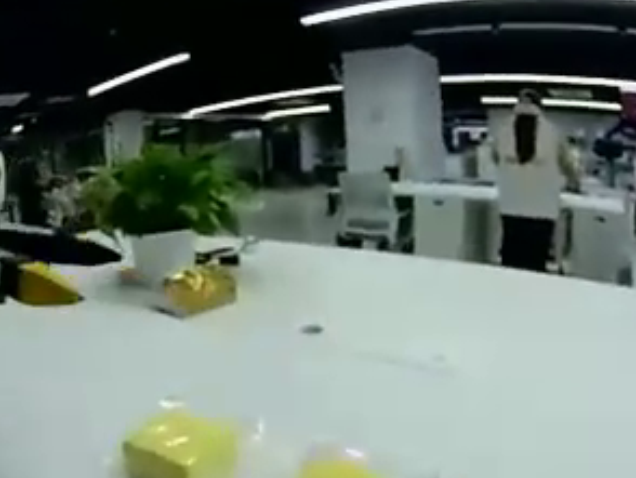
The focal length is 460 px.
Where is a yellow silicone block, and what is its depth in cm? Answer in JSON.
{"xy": [180, 455], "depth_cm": 36.3}
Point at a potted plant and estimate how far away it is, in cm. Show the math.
Pixel: (165, 195)
Edges: (123, 235), (218, 160)
Size in pixels = sqrt((218 - 123)^2 + (235 - 160)^2) = 121 px
True size ≈ 26.3 cm
Depth = focal length * true size / size in pixels = 460 * 26.3 / 121 = 100.0 cm
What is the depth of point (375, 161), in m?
5.261
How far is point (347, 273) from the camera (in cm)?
104.9
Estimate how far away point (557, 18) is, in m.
3.384
